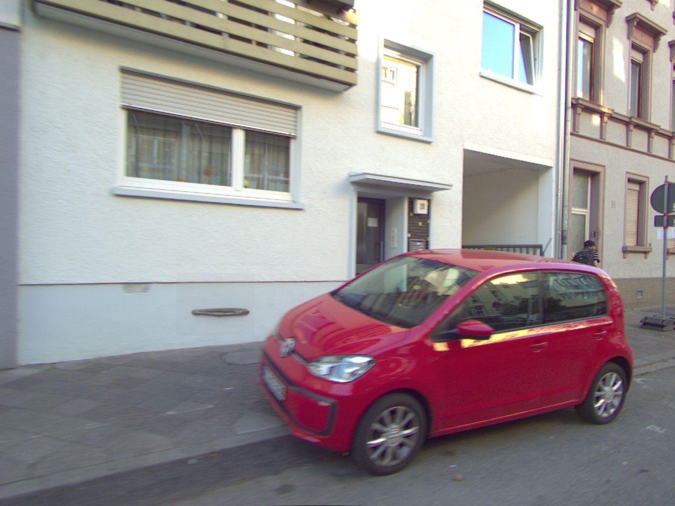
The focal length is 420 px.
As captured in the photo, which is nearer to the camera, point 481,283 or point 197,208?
point 481,283

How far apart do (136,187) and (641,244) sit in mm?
13052

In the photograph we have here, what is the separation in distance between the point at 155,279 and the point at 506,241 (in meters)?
8.54

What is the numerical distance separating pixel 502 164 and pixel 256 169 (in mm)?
5930

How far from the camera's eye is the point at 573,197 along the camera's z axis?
10.7 metres

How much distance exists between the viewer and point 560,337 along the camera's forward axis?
360cm

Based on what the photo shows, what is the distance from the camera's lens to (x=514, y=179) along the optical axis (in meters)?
10.5

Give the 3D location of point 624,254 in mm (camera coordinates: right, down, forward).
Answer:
(7734, 46, 11604)

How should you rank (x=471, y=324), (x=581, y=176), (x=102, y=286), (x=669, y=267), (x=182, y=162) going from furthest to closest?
(x=669, y=267), (x=581, y=176), (x=182, y=162), (x=102, y=286), (x=471, y=324)

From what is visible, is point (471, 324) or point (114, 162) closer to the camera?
point (471, 324)

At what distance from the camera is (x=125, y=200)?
4948 millimetres

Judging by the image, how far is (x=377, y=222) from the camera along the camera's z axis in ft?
25.0

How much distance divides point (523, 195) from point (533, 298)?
7.46m

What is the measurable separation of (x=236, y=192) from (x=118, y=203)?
60.7 inches

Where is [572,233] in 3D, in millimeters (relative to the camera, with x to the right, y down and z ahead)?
(5899, -466, 10732)

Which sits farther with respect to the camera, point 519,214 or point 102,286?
point 519,214

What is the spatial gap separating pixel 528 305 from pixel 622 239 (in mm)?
10383

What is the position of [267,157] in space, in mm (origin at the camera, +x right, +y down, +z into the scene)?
(-1093, -1423, 6442)

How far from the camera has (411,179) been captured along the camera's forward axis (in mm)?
6850

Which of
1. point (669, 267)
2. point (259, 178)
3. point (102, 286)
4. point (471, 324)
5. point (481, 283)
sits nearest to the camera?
point (471, 324)

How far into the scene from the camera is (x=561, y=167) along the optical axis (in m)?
9.73

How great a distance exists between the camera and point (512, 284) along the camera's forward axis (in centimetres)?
381

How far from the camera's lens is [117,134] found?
504cm
